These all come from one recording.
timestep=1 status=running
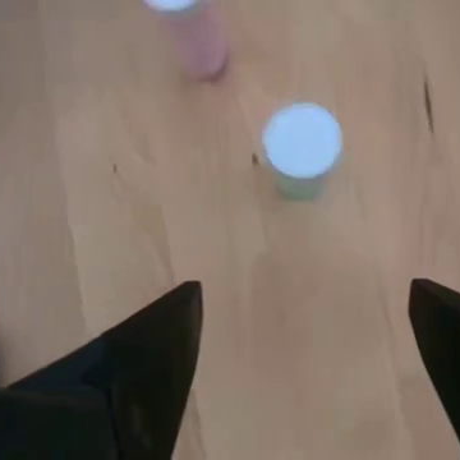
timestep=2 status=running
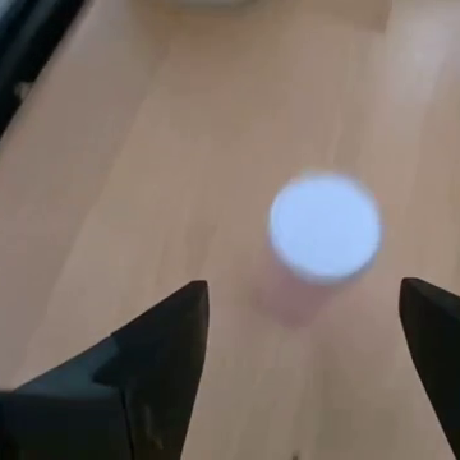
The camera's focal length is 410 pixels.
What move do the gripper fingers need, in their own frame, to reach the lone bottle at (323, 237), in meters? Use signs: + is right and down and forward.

[+0.000, -0.024, -0.016]

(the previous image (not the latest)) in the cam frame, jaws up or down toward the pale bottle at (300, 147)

up

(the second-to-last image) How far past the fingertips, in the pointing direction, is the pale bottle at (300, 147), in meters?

0.043

